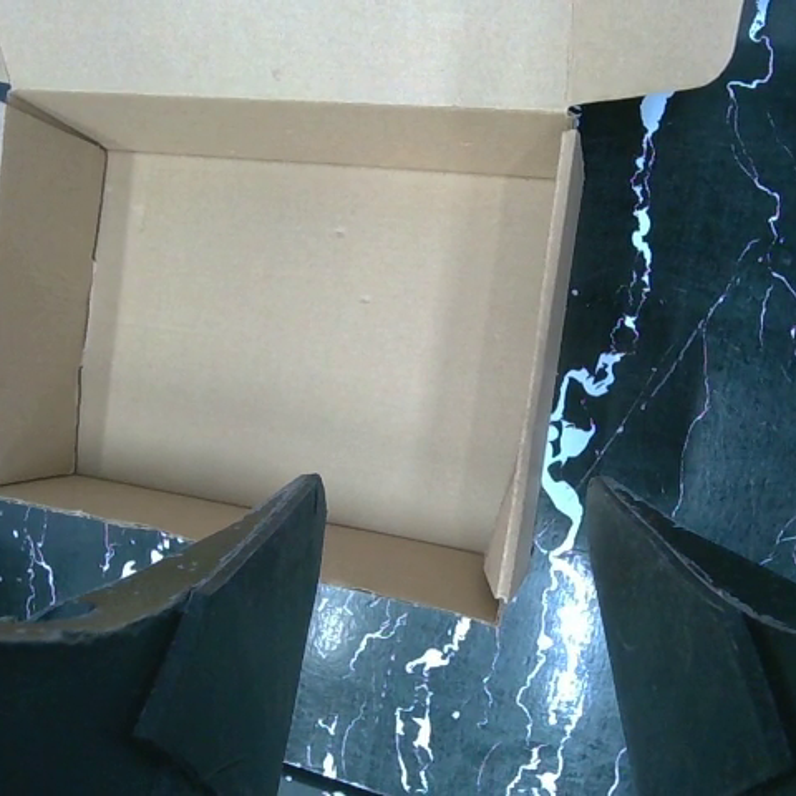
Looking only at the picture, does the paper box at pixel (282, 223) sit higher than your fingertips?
Yes.
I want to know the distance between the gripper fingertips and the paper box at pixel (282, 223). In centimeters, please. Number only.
22.7
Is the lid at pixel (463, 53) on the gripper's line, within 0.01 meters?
No.
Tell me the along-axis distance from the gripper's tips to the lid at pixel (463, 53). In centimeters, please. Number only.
16.8
